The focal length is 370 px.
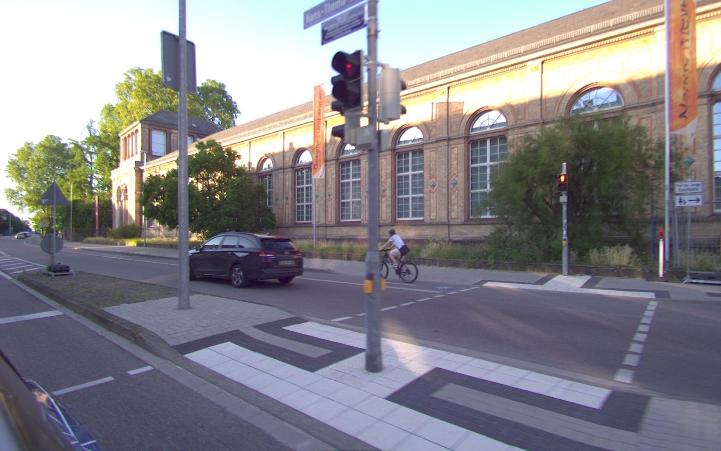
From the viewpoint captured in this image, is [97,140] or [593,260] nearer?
[593,260]

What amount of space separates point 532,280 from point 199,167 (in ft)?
85.1

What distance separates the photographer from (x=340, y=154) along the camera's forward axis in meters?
27.2

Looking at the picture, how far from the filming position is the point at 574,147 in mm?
12153

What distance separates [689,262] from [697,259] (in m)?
0.41

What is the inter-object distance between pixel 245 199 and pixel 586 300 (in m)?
23.2

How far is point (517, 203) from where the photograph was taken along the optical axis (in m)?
13.9

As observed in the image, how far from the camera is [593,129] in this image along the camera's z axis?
38.6 feet

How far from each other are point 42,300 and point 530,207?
14970mm

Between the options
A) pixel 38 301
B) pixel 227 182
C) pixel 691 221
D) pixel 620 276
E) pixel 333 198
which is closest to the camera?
pixel 38 301

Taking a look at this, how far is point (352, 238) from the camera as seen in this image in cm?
2567

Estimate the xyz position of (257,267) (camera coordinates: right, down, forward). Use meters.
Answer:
(-2.45, 1.05, 9.38)

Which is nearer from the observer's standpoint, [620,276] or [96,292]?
[96,292]

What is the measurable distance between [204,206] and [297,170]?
7.51 m

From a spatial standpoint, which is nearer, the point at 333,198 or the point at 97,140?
the point at 333,198

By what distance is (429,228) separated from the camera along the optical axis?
21941 millimetres

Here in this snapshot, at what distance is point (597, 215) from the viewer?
1319 cm

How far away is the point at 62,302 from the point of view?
7579 mm

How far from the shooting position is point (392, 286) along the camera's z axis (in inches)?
432

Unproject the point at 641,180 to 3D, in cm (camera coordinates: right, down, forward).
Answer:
(921, -138, 1204)

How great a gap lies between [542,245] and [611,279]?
104 inches

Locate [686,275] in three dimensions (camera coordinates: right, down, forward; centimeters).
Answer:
(911, 136, 1028)

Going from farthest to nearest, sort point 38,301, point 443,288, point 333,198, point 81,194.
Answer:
point 81,194 > point 333,198 > point 443,288 > point 38,301
